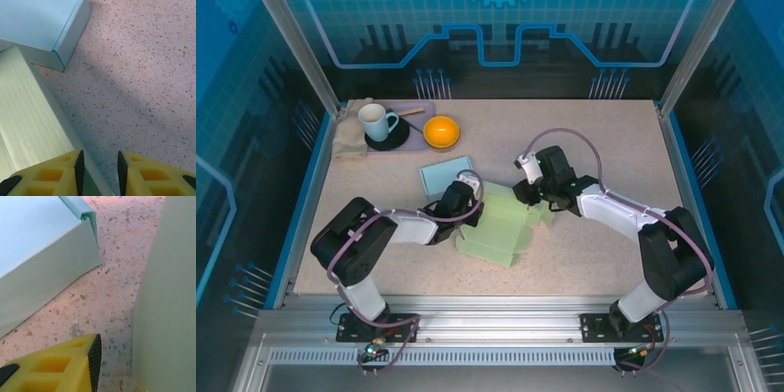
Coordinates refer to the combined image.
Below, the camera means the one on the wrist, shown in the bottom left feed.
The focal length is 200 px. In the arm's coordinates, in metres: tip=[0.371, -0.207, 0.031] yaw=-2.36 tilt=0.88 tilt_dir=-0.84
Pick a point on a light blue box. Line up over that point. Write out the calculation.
Light blue box: at (9, 225)
Where the gripper would land: (123, 346)
Gap right in the image ≈ -0.053 m
Gap up in the image ≈ 0.046 m
Image right, in the arm's axes = (cos(yaw), sin(yaw)) = (cos(-2.36), sin(-2.36)) = (-0.710, -0.704)
Image up, in the arm's axes = (-sin(yaw), cos(yaw)) = (0.704, -0.710)
Move = gap right * image right + gap up * image up = -0.053 * (-0.710, -0.704) + 0.046 * (0.704, -0.710) = (0.070, 0.005) m
Goal = tip + move = (0.371, -0.207) + (0.070, 0.005) = (0.441, -0.202) m
Distance to move = sqrt(0.070^2 + 0.005^2) = 0.070 m
Lined up before the move (within 0.02 m)? 0.070 >= 0.02, so no
